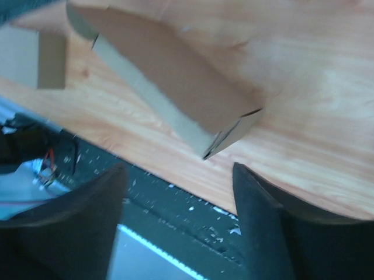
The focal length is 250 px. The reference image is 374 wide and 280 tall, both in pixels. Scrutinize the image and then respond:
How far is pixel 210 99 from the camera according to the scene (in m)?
0.25

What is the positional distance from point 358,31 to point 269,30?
0.08 m

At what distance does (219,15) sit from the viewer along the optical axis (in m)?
0.29

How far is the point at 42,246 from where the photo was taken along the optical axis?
58 mm

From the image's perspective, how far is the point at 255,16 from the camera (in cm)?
27.1

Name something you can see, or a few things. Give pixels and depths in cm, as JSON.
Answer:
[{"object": "box", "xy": [168, 76], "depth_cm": 24.5}]

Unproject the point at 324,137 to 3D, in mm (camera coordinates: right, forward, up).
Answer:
(142, 264, 2)

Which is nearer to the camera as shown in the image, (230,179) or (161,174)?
(230,179)

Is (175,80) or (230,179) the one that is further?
(230,179)

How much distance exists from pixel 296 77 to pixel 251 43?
61 mm

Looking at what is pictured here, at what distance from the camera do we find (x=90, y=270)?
8.8 centimetres

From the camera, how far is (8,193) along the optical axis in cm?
62.6

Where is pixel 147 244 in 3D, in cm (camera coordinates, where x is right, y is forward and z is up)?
(-6.7, 41.5, -17.4)

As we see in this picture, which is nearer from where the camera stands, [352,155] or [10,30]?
[352,155]

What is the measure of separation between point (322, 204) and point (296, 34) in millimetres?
184

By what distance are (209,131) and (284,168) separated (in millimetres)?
129

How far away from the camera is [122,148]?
406 mm

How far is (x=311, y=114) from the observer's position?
0.870ft
